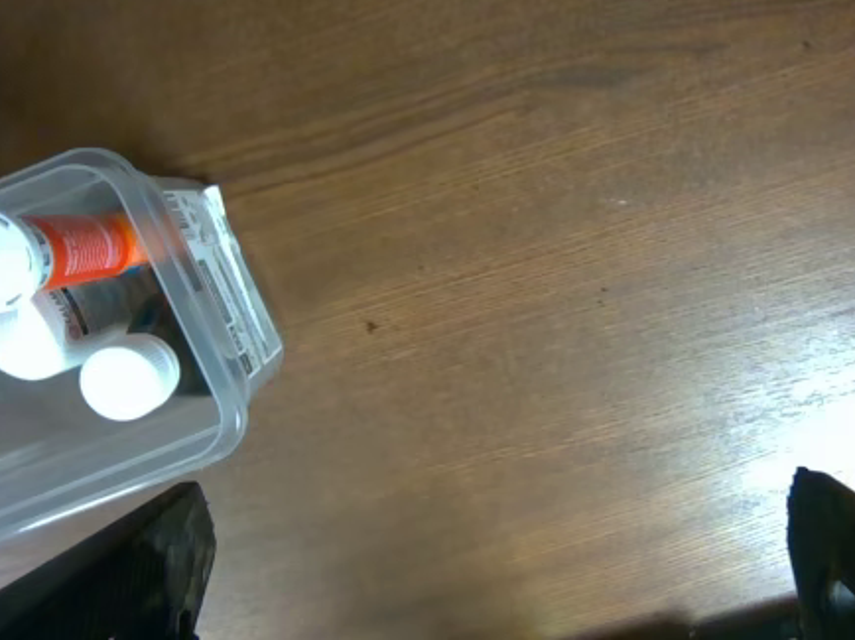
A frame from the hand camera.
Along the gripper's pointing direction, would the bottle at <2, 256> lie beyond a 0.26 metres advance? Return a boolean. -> false
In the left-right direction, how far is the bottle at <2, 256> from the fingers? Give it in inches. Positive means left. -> +6.0
